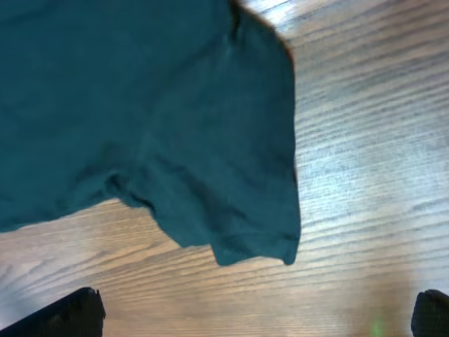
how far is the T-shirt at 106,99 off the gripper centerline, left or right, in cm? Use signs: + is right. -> -10
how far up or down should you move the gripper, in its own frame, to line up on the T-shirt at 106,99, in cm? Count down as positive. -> -3
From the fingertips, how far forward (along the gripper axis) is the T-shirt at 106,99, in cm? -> 16
